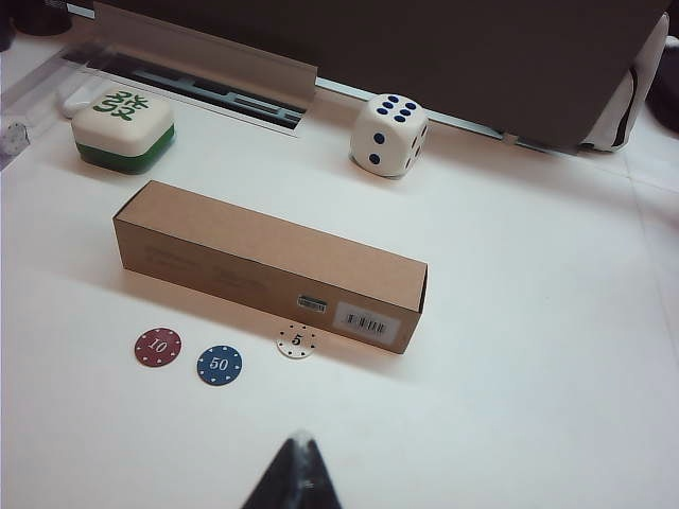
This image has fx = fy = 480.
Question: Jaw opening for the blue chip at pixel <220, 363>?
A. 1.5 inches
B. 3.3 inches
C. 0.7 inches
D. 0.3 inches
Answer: A

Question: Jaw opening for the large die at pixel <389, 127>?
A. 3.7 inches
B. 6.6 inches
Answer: A

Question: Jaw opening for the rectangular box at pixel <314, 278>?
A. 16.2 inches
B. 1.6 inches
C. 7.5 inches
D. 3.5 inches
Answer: D

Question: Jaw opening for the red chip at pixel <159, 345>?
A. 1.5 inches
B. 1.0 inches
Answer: A

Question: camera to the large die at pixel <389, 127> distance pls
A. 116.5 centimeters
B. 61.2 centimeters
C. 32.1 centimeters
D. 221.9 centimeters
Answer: B

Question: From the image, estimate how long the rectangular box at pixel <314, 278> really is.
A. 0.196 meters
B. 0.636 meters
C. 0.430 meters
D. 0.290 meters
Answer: D

